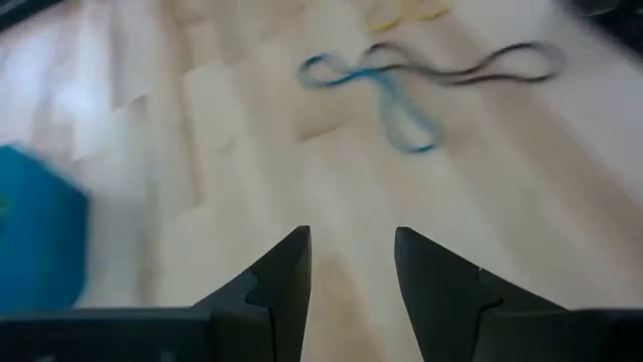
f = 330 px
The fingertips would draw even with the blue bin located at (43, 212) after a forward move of 122 millimeters.
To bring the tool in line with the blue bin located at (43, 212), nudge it left.
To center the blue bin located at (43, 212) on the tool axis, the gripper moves 221 millimeters to the left and 47 millimeters down.
